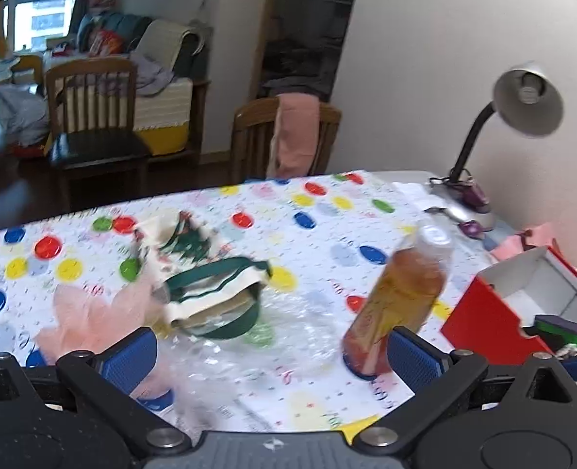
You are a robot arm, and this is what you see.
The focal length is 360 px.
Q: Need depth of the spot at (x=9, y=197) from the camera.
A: 155.6 cm
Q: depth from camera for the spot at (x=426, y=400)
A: 6.8 cm
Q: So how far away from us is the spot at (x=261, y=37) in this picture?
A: 190.2 cm
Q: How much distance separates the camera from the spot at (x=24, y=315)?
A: 32.4 cm
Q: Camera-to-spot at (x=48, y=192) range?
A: 166.3 cm
